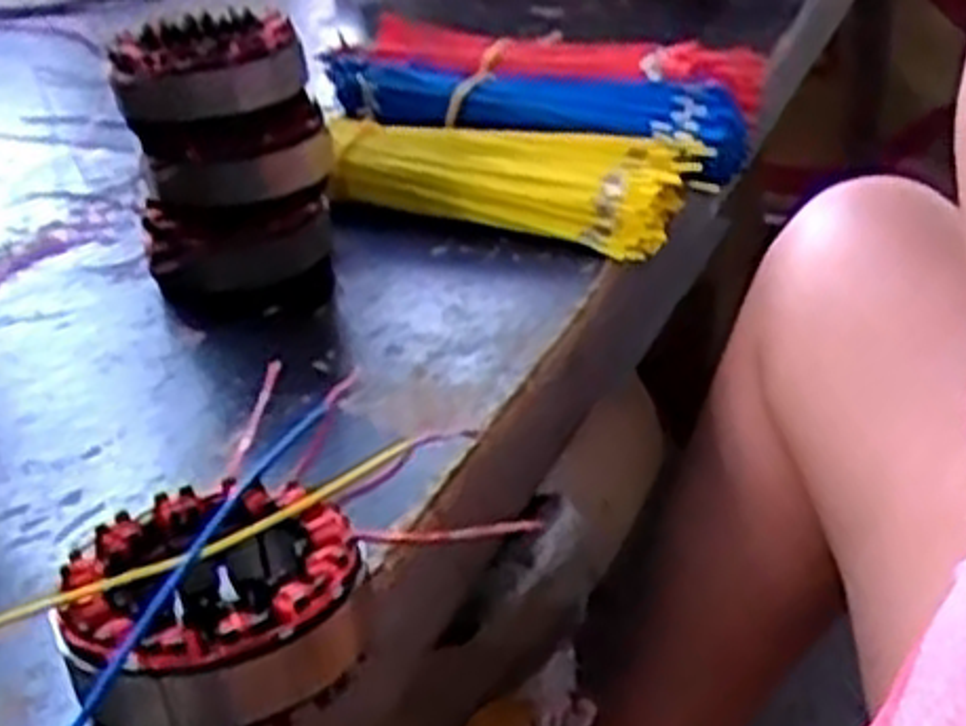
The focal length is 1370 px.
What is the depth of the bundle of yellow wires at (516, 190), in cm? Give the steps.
Edges: (331, 178), (684, 202)
Physical size ~ 18.5 cm
Size in pixels = sqrt((684 - 331)**2 + (202 - 178)**2) = 354 px
Depth = focal length * physical size / size in pixels = 1370 * 18.5 / 354 = 71.6 cm
